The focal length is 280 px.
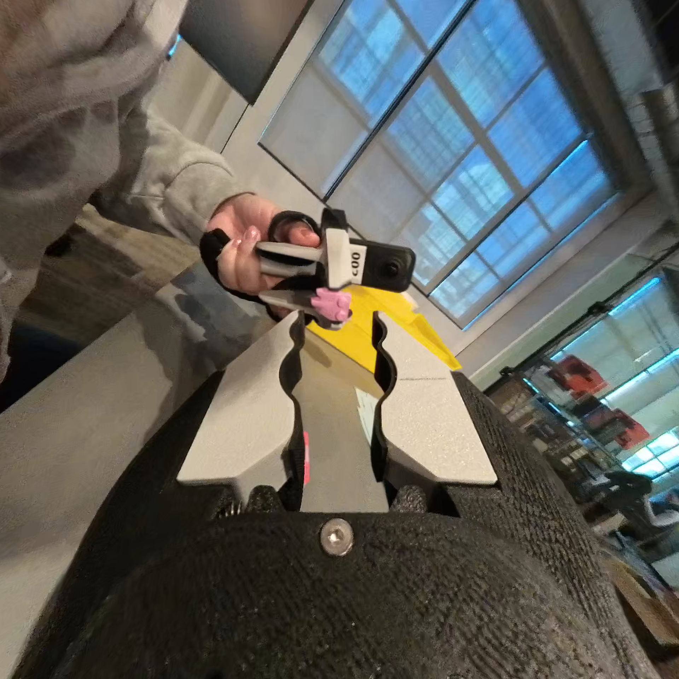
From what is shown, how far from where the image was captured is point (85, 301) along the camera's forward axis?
1.047m

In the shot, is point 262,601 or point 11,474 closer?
point 262,601

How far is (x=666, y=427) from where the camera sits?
14.720 feet

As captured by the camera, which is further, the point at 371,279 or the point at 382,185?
the point at 382,185

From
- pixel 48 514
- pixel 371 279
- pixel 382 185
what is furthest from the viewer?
pixel 382 185

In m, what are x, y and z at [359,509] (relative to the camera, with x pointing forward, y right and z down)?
(0.230, 0.016, 0.138)

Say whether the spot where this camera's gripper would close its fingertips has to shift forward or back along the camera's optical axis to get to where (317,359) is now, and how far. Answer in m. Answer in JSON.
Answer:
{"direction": "forward", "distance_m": 0.217}

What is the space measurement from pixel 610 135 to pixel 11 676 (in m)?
3.992

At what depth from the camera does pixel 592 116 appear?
98.02 inches

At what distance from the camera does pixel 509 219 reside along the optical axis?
9.828 feet

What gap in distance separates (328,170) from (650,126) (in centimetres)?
237.5

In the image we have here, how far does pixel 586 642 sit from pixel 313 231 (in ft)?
0.738

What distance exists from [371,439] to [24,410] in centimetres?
26.5

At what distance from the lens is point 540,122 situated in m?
2.572

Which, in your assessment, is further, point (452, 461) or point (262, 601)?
point (452, 461)

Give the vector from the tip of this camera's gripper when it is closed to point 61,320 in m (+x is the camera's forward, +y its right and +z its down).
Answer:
(0.774, -0.905, -0.048)

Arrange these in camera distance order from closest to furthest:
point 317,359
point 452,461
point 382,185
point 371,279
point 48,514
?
point 452,461, point 48,514, point 371,279, point 317,359, point 382,185

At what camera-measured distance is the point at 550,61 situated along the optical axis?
91.72 inches

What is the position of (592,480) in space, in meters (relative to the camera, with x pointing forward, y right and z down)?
(3.154, 2.797, 1.560)

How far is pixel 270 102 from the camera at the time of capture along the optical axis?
2.250 m

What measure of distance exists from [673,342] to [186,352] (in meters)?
6.117

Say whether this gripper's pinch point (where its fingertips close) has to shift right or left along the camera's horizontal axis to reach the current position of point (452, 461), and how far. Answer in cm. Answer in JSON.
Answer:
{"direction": "right", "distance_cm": 2.7}

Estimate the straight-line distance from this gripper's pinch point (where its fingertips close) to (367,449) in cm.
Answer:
19.9

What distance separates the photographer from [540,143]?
2.662 meters

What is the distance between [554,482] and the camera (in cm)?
6.2

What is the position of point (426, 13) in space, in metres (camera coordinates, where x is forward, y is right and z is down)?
(2.149, 0.658, -2.456)
